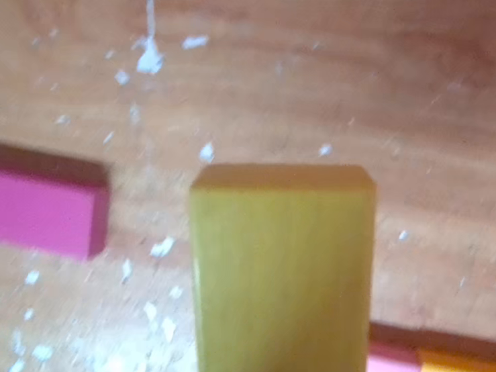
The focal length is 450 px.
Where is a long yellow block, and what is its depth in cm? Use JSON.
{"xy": [280, 224], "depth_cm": 7.8}
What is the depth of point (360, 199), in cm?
7.7
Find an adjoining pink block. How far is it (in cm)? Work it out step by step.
Position in the image: (35, 213)
Opposite edges: (25, 246), (36, 178)
Span in the image = sqrt((36 - 25)^2 + (246 - 178)^2) = 69 px
Actual span ≈ 2.8 cm
Depth = focal length * actual span / span in the image = 450 * 2.8 / 69 = 18.3 cm
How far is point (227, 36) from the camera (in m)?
0.19
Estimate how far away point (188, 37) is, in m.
0.19
